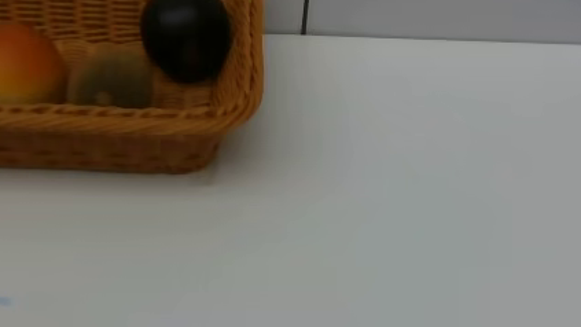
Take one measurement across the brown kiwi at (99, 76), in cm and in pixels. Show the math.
Physical size: about 4.8 cm
Edges: (71, 75), (151, 80)
Apparent size = sqrt((151 - 71)^2 + (80 - 75)^2) = 80 px
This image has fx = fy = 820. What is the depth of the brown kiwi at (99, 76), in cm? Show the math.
Depth = focal length * physical size / apparent size = 820 * 4.8 / 80 = 49.2 cm
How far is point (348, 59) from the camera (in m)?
0.598
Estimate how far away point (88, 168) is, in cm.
50.3
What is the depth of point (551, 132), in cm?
54.7
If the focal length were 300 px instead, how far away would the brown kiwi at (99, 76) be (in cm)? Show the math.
Depth = focal length * physical size / apparent size = 300 * 4.8 / 80 = 18.0 cm
